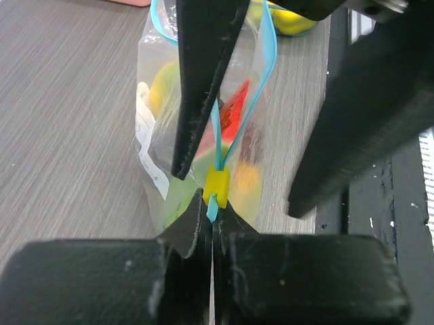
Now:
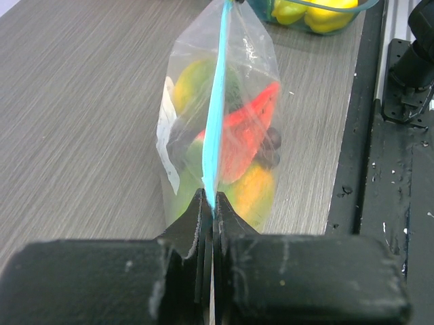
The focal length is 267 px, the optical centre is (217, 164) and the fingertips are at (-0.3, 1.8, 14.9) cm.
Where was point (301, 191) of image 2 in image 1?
[286, 195]
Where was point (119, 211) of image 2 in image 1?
[100, 235]
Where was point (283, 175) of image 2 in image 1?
[267, 179]
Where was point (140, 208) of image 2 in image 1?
[123, 230]
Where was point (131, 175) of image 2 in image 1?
[110, 196]
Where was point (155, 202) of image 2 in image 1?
[139, 220]
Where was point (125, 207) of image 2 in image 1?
[106, 230]
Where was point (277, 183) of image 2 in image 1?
[261, 188]
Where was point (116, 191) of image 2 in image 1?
[96, 214]
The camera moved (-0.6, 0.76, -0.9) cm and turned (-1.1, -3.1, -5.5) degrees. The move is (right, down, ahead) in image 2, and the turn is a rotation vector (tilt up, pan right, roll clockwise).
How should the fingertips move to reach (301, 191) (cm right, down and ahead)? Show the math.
In image 1: (286, 195)
Lens distortion: small
Corrected for the turn = (286, 195) rotated by (1.1, 3.1, 5.5) degrees = (298, 198)
Shift in y = 198 - 191 = 7 px, too small to triangulate
Depth by eye: about 37.3 cm
Right of the camera = (x - centre x) * depth / focal length = (301 - 217) * 37.3 / 267 = 11.7 cm
Down from the camera = (y - centre y) * depth / focal length = (191 - 164) * 37.3 / 267 = 3.8 cm
Offset = (right, down, depth) - fingertips = (11.7, 3.8, 37.3) - (-0.3, 1.8, 14.9) = (12.0, 2.0, 22.4) cm
Would closing now pinch that exact spot? no
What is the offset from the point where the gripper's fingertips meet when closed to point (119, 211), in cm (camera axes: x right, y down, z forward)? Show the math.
In image 1: (100, 235)
Lens distortion: small
Corrected for the turn = (100, 235) rotated by (1.1, 3.1, 5.5) degrees = (111, 218)
Shift in x = 111 - 119 = -8 px, too small to triangulate
Depth by eye: about 35.9 cm
Right of the camera = (x - centre x) * depth / focal length = (119 - 217) * 35.9 / 267 = -13.2 cm
Down from the camera = (y - centre y) * depth / focal length = (211 - 164) * 35.9 / 267 = 6.3 cm
Offset = (right, down, depth) - fingertips = (-13.2, 6.3, 35.9) - (-0.3, 1.8, 14.9) = (-12.9, 4.5, 21.0) cm
Would closing now pinch that exact spot? no
